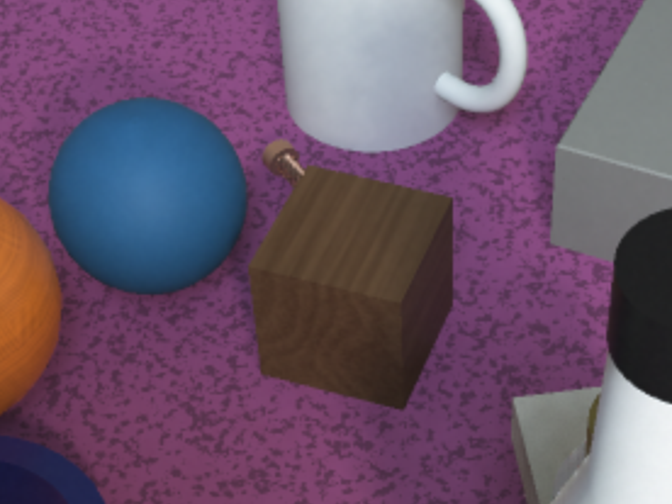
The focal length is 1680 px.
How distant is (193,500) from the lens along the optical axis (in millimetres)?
527

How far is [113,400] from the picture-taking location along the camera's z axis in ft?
1.834

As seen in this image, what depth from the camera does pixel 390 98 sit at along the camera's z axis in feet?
2.054

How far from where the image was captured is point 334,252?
0.532 metres

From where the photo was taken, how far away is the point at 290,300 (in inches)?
20.97
